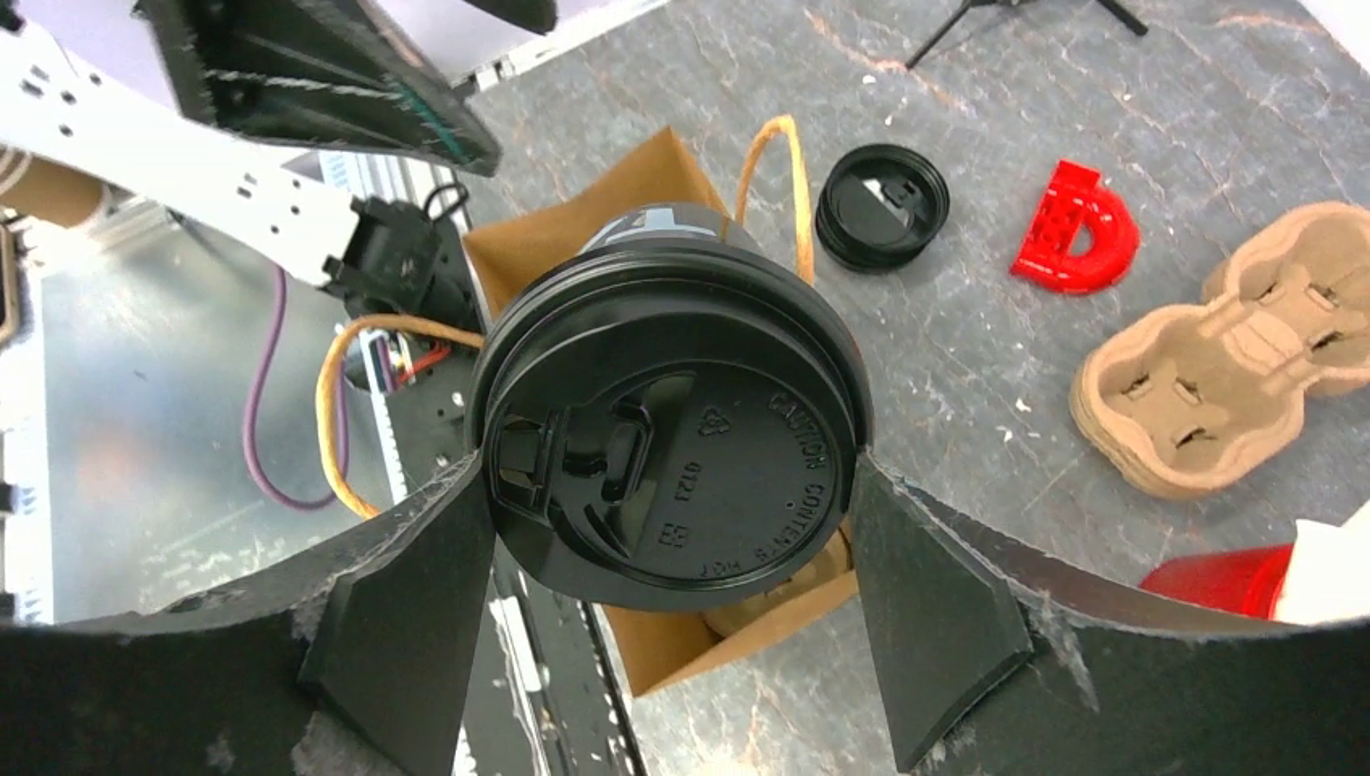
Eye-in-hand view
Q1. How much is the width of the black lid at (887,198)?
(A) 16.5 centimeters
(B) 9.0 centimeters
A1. (B) 9.0 centimeters

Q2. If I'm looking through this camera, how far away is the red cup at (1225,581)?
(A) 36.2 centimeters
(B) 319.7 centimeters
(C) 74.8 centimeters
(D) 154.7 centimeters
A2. (A) 36.2 centimeters

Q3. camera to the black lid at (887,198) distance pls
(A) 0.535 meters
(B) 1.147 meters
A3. (A) 0.535 meters

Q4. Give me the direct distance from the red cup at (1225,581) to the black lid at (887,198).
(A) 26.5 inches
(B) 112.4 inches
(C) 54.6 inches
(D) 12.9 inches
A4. (D) 12.9 inches

